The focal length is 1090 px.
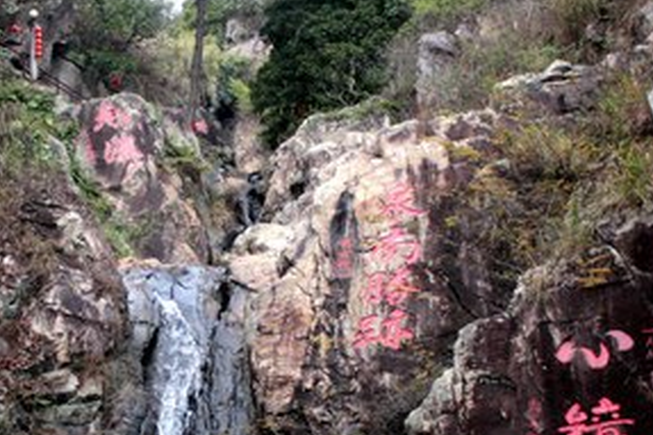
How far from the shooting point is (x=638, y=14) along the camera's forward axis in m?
15.6

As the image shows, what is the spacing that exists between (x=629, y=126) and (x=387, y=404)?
13.9ft

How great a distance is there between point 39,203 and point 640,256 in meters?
9.79

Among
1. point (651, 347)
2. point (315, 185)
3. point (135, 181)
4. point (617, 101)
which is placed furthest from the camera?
point (135, 181)

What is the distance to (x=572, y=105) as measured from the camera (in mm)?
14832

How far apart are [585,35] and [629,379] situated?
7.92 meters

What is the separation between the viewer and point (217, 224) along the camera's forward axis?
25944 millimetres

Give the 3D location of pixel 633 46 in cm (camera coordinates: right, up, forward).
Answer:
(395, 220, 1523)

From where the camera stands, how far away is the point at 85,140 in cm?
2426

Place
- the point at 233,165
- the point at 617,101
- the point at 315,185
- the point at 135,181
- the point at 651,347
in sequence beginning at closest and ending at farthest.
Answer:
1. the point at 651,347
2. the point at 617,101
3. the point at 315,185
4. the point at 135,181
5. the point at 233,165

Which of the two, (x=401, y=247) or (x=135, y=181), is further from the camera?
(x=135, y=181)

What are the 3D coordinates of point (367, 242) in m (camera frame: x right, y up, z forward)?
(0.51, -0.33, 14.34)

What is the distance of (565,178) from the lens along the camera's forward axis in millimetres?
13733

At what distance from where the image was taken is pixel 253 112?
29591mm

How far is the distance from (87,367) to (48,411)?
0.88 meters

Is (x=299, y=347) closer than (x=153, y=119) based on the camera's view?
Yes

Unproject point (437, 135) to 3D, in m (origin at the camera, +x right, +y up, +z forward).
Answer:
(1.43, 1.06, 14.91)

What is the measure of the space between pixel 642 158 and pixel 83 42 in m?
18.3

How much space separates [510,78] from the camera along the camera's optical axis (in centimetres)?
1616

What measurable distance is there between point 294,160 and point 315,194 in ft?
22.2

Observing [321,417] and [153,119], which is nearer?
[321,417]

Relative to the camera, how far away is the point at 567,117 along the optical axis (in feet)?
47.5

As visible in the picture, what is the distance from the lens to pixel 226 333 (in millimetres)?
17573
